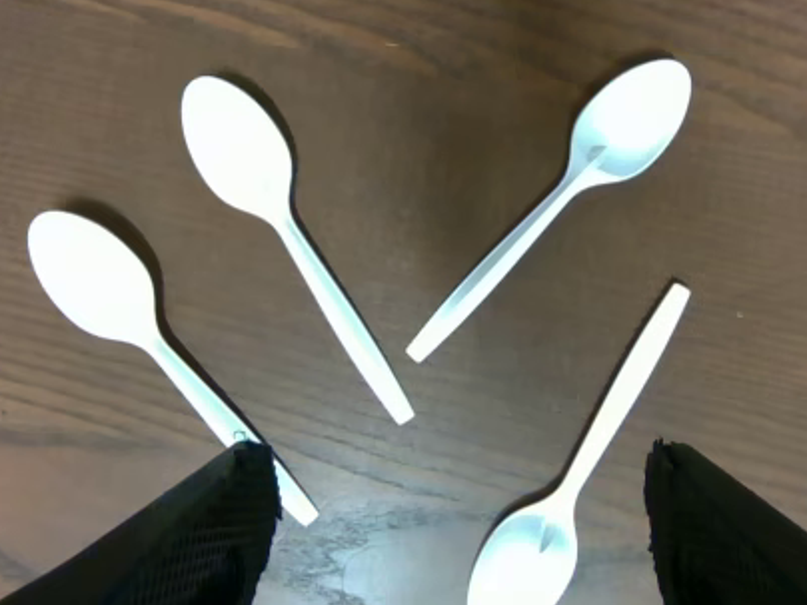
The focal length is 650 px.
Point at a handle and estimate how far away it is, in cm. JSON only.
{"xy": [340, 314], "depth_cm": 27.7}
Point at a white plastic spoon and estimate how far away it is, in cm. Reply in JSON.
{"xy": [238, 148], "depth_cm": 27.4}
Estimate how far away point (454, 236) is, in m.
0.28
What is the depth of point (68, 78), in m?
0.29
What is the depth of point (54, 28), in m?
0.29
